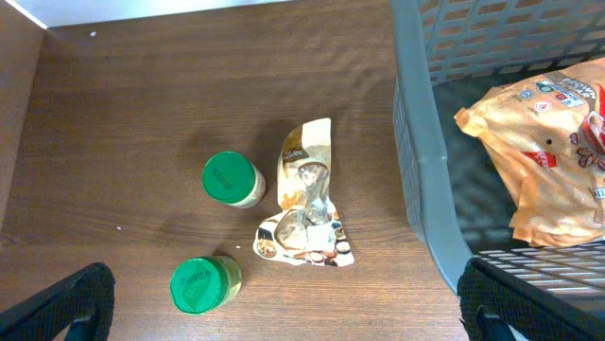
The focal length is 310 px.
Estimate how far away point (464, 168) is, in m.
0.423
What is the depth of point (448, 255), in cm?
17.3
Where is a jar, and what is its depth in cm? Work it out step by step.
Pixel: (232, 178)
Edges: (215, 199), (250, 163)
Size in pixels = sqrt((250 - 215)**2 + (199 - 163)**2) = 50 px
True size ~ 6.4 cm
Distance from the camera = focal length * true size / size in pixels = 310 * 6.4 / 50 = 39.7 cm
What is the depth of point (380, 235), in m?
0.433
